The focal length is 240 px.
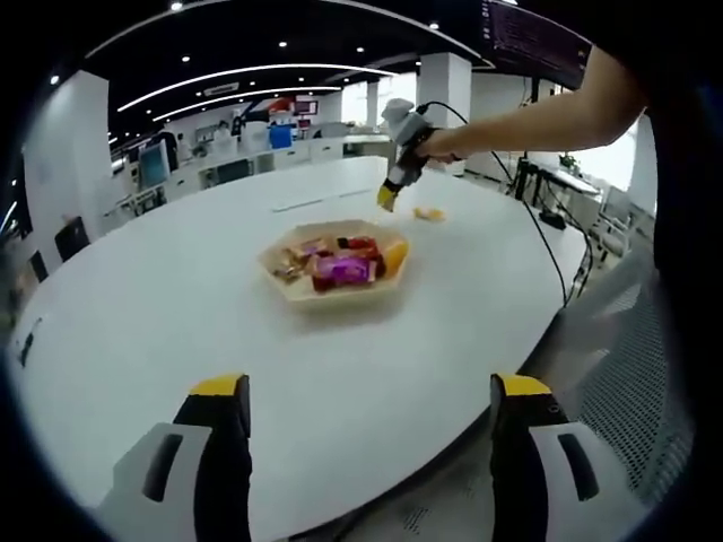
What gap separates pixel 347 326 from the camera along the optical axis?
9.85 inches

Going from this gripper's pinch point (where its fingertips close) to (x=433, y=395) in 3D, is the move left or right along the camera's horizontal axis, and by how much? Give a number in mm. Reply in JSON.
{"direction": "right", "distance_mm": 58}

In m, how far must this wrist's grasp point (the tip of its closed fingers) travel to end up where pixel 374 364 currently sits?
0.094

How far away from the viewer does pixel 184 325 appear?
0.769 ft

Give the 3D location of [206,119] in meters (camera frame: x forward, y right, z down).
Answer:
(4.305, -4.440, -4.203)

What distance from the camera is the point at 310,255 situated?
324 mm

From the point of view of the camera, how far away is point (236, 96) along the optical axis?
421.5 cm

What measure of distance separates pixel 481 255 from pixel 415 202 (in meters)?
0.261

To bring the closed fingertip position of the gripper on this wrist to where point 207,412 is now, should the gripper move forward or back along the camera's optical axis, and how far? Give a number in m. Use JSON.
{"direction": "back", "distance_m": 0.060}

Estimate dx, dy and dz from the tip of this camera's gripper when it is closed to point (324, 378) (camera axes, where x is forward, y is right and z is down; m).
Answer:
(0.073, -0.038, 0.044)

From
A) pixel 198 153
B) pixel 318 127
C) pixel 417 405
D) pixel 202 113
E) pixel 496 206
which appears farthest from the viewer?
pixel 202 113

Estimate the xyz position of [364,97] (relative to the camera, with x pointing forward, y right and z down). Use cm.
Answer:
(476.5, -12.9, -437.5)

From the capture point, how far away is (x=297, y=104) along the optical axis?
3916mm

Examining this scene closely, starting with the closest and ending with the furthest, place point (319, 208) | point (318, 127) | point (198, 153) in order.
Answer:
1. point (319, 208)
2. point (318, 127)
3. point (198, 153)

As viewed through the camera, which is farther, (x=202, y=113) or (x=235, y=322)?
(x=202, y=113)

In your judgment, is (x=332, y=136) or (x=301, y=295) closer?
(x=301, y=295)

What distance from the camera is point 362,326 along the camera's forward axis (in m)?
0.250

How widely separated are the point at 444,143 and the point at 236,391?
38.8cm

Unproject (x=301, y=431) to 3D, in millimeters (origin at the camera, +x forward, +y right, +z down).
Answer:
(154, -54, 126)

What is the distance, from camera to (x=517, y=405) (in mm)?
71

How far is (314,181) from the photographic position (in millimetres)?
762

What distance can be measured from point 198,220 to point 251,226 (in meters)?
0.231

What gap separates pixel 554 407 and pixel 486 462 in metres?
0.114

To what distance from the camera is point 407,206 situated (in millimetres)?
553

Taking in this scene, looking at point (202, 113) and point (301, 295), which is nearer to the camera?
point (301, 295)

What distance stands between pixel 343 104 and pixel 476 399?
678.9 cm

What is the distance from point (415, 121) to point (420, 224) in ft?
0.689
